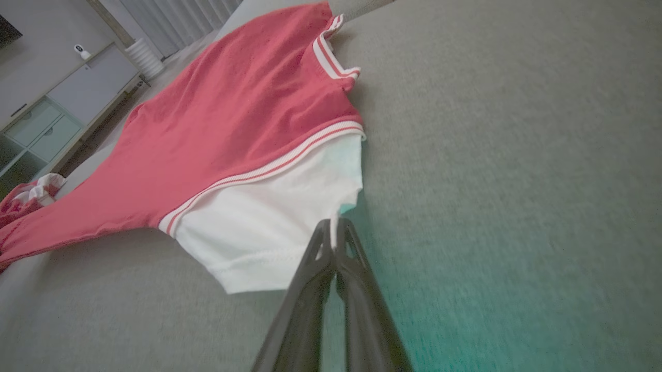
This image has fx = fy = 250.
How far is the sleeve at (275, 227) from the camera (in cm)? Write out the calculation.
Actual span ≈ 10.6 cm
Edge pixels: (199, 262), (360, 190)
Span in the image = sqrt((360 - 199)^2 + (262 - 190)^2) = 176 px
Distance = focal length * actual span / span in the image = 250 * 10.6 / 176 = 15.1 cm
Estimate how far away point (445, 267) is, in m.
0.119
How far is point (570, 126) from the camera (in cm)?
12.7
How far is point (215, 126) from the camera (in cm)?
24.5
